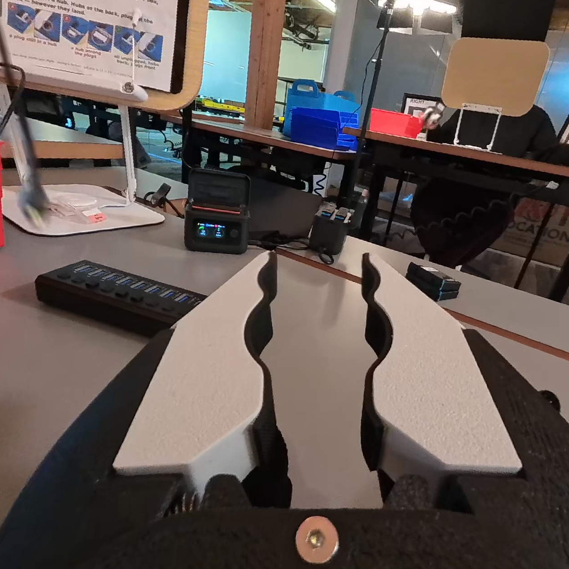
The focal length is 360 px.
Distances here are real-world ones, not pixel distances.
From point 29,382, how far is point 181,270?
0.193 meters

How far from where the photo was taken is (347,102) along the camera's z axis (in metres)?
2.141

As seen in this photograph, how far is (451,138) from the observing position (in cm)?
158.1

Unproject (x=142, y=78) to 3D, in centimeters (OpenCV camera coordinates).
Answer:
(-16.8, -25.1, 46.5)

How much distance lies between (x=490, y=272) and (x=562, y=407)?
2903 millimetres

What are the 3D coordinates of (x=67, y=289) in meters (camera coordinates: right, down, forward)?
(-0.163, 0.003, 0.297)

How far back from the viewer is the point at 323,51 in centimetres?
424.7

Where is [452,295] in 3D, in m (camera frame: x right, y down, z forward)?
(0.209, 0.013, 0.427)

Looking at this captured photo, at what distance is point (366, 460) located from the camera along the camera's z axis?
0.186 metres

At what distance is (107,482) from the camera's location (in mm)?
64

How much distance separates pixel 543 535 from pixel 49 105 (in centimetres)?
505.7

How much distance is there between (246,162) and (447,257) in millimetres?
1671

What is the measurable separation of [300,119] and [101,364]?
1.857 metres

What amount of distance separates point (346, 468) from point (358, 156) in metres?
1.532

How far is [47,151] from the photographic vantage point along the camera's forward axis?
74.0 cm

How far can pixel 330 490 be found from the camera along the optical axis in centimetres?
18.5

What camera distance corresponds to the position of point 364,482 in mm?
190

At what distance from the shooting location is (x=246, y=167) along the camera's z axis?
2.773m
